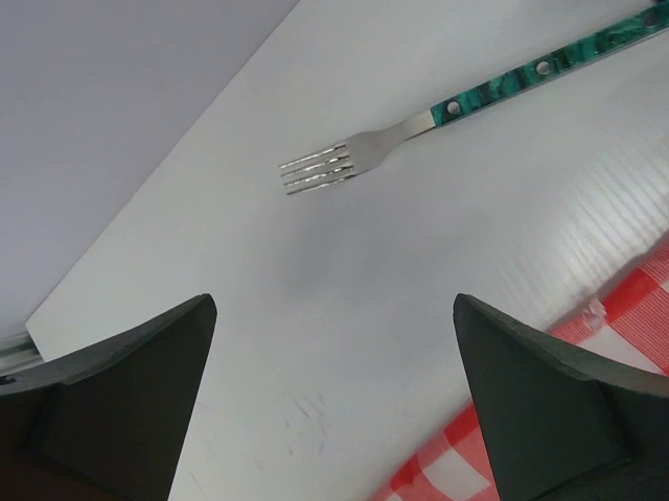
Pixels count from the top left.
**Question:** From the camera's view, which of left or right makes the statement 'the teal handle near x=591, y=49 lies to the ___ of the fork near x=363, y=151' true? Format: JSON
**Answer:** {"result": "right"}

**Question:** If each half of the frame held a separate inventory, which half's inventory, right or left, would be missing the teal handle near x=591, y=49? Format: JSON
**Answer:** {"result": "left"}

